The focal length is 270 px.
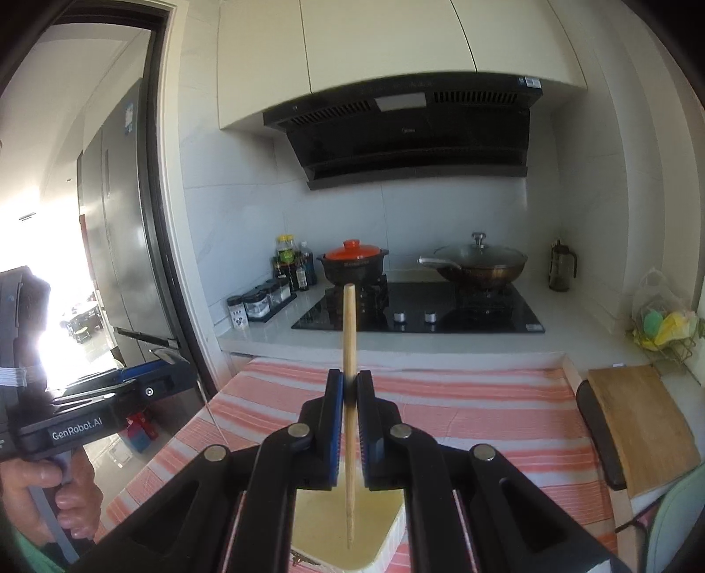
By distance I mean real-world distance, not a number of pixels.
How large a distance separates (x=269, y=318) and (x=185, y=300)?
31.0cm

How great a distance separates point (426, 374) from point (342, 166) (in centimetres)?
81.3

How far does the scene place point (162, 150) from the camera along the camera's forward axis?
55.8cm

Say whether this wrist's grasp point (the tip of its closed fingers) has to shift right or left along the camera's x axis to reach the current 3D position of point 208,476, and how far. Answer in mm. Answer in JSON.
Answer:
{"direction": "left", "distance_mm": 37}

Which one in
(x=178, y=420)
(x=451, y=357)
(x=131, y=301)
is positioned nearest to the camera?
(x=451, y=357)

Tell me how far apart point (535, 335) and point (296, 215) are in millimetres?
1076

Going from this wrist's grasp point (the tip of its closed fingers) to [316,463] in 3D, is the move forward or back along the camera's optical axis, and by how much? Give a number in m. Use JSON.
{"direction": "back", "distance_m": 0.061}

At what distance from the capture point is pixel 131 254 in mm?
783

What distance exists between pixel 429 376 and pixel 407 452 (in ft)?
1.907

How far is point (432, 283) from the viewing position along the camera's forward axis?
3.438ft

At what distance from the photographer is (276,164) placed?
1129mm

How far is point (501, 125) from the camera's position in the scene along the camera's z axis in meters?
0.653

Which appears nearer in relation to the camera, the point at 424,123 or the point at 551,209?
the point at 424,123

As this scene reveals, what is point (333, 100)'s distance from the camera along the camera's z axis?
63.5 centimetres

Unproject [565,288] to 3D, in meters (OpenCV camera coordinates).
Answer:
(0.845, -0.064, 0.801)

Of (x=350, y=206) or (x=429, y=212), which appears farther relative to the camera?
(x=350, y=206)

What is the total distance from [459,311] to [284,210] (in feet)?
2.957

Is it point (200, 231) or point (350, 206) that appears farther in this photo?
point (350, 206)

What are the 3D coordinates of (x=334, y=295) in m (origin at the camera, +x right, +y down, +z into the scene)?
(-0.048, -0.031, 0.933)

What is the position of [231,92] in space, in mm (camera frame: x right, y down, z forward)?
(-423, -769, 689)

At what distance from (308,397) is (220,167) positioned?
81.7cm

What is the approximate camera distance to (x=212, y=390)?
85.5cm

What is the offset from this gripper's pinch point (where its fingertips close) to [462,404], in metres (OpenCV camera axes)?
(0.237, 0.170, 0.369)

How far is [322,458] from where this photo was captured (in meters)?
0.070

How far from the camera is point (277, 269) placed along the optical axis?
1.132m

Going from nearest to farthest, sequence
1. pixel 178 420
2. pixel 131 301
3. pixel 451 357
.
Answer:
1. pixel 451 357
2. pixel 131 301
3. pixel 178 420

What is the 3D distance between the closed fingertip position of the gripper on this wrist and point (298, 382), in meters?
0.559
